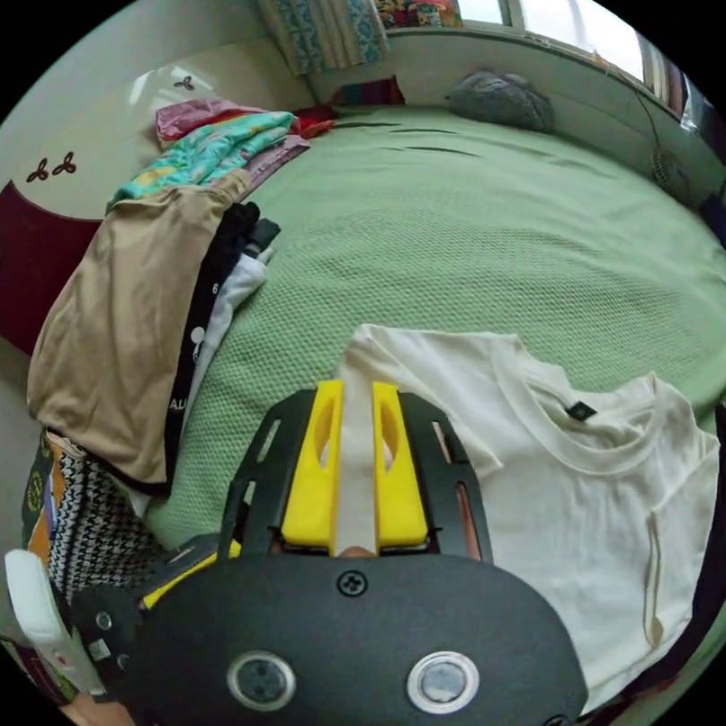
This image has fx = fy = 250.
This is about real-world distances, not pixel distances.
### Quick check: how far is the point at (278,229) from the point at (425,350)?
312 mm

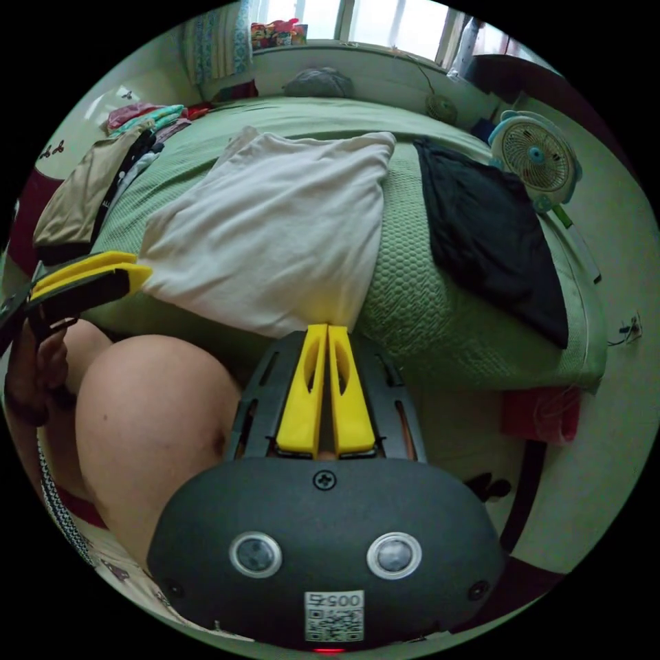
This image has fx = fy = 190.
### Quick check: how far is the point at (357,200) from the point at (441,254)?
108 mm

